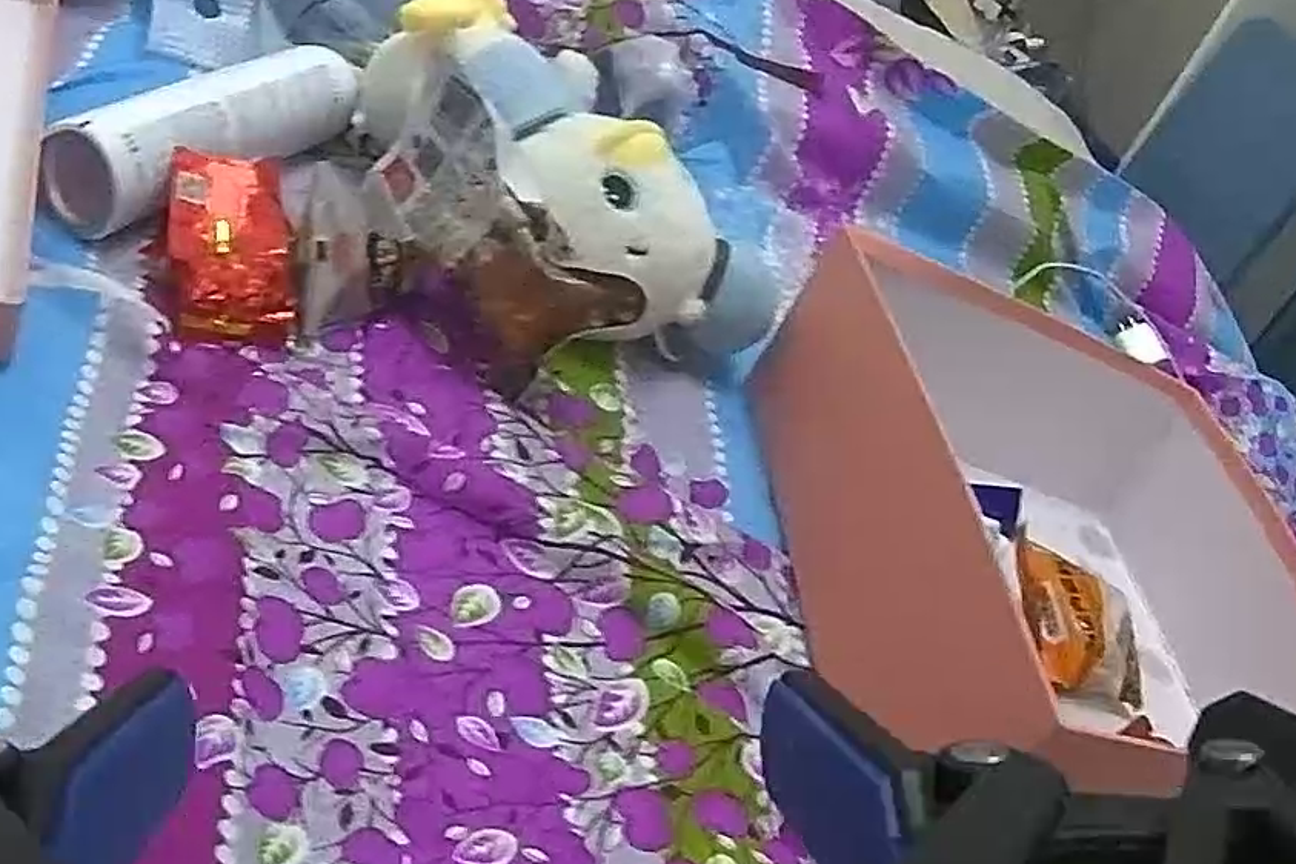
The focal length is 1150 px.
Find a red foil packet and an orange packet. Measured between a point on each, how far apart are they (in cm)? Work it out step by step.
Red foil packet: pixel (226, 246), depth ≈ 51.3 cm
Orange packet: pixel (1076, 628), depth ≈ 54.1 cm
Gap across the image ≈ 46.9 cm
Depth gap = 54.1 − 51.3 = 2.8 cm
Distance = √(gap across the image² + depth gap²) = √(46.9² + 2.8²) = 47.0 cm
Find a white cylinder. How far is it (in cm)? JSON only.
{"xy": [208, 128], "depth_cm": 55.0}
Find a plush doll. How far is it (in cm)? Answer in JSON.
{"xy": [608, 182], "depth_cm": 57.7}
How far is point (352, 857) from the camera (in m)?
0.34
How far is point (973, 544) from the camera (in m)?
0.42
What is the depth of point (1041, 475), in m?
0.71
